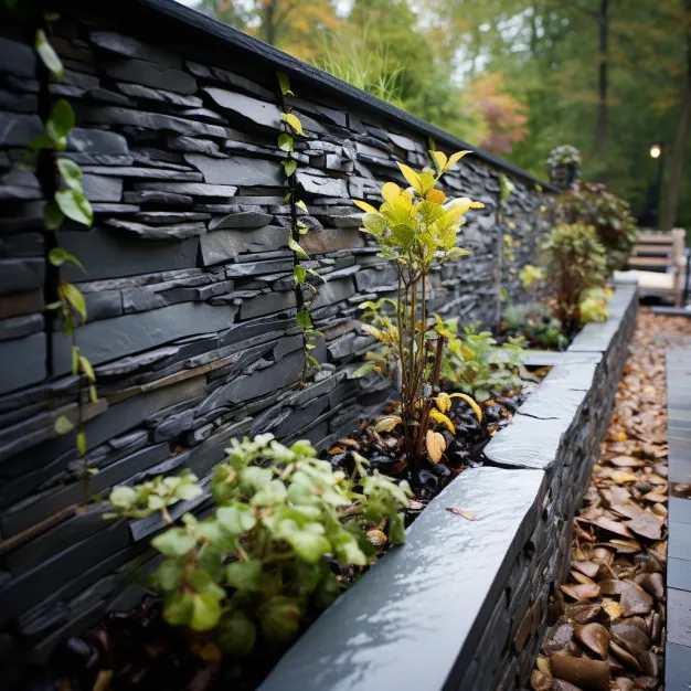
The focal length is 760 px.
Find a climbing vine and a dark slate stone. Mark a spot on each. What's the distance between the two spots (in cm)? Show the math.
Climbing vine: pixel (55, 214), depth ≈ 120.4 cm
Dark slate stone: pixel (142, 331), depth ≈ 137.3 cm
Gap in the image plane ≈ 20.4 cm
Depth gap = 137.3 − 120.4 = 16.9 cm
Total distance = √(gap in the image plane² + depth gap²) = √(20.4² + 16.9²) = 26.5 cm
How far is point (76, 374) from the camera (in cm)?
126.8
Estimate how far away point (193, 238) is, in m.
1.462
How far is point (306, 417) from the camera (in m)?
1.825
